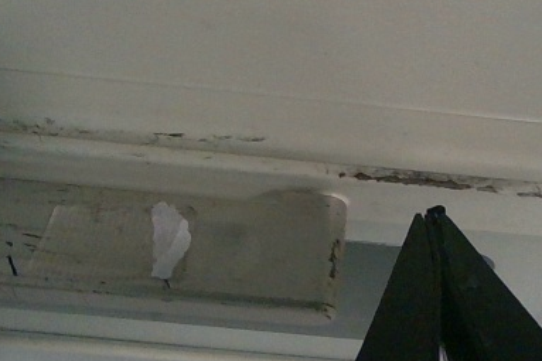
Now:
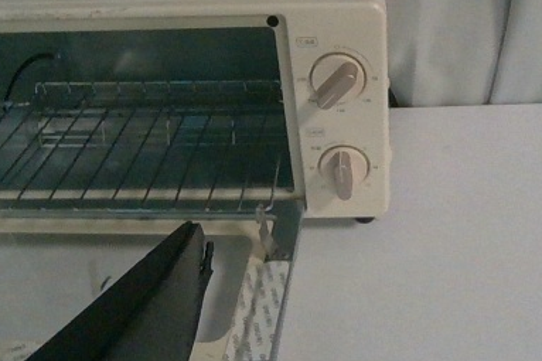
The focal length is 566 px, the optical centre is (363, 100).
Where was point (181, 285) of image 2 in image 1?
on the gripper
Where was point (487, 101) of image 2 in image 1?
out of view
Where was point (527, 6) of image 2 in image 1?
out of view
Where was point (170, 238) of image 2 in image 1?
on the gripper
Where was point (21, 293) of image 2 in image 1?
out of view
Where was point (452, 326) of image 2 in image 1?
out of view
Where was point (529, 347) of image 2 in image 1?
out of view
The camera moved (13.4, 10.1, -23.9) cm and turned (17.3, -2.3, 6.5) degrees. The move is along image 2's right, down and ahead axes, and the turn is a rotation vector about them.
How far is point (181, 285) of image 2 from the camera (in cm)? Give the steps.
Match in image 1: it moves with the camera, so can't triangulate
Depth by eye ≈ 8.9 cm
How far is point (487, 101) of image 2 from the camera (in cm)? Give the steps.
Match in image 1: out of view, so can't triangulate
Depth by eye ≈ 63.0 cm
